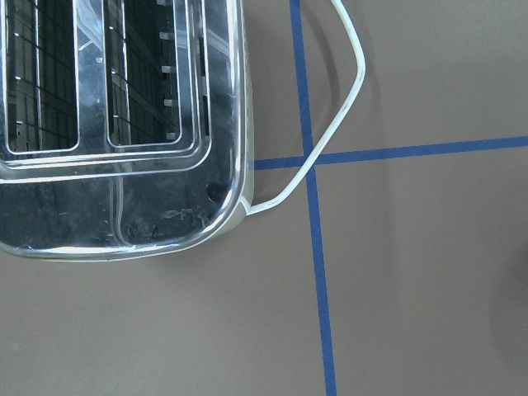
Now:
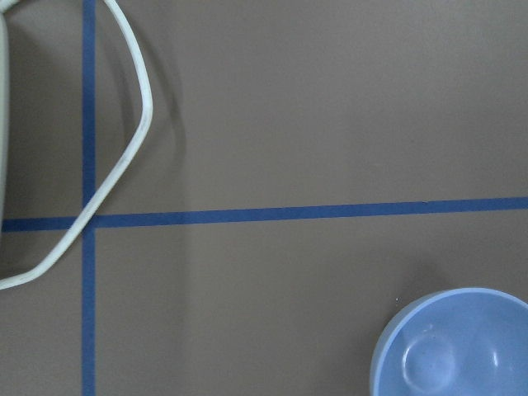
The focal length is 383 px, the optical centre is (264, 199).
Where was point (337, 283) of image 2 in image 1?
out of view
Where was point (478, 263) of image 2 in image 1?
out of view
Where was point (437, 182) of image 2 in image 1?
out of view
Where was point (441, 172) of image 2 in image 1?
out of view
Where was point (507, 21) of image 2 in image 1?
out of view
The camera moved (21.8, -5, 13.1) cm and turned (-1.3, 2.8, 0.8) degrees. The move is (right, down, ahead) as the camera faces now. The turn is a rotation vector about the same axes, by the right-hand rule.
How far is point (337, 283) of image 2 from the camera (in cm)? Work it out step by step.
Same point in image 1: out of view, so can't triangulate
Estimated depth ~ 26.0 cm
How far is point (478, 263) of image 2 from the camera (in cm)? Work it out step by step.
Same point in image 1: out of view, so can't triangulate
Estimated depth ~ 26.8 cm
